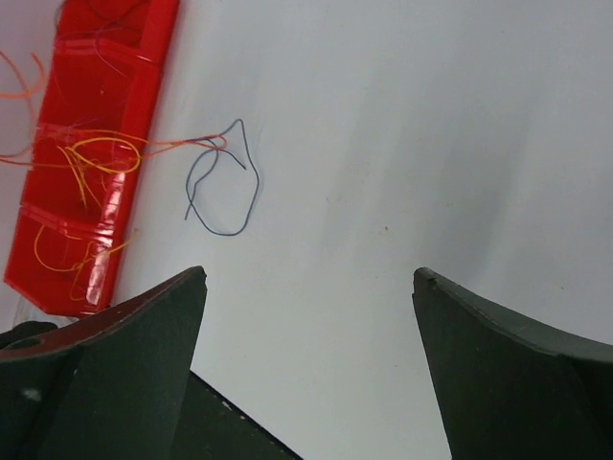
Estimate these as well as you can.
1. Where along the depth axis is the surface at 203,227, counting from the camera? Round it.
0.47 m
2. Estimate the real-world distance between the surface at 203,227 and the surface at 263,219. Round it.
0.09 m
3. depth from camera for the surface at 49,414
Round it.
0.06 m
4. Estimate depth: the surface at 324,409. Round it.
0.37 m
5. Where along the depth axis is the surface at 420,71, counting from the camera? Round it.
0.34 m
